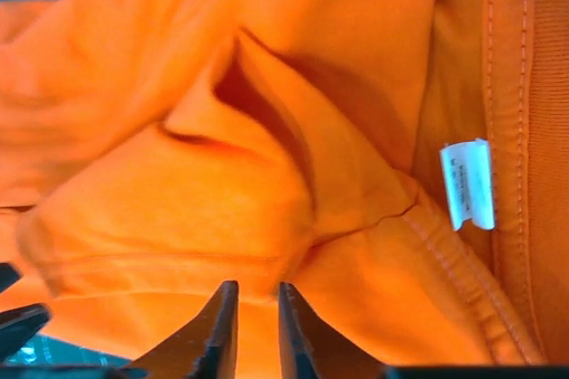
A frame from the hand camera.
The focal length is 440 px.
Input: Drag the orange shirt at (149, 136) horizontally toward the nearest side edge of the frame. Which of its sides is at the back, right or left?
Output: Right
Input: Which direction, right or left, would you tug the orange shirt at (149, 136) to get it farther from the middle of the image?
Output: Left
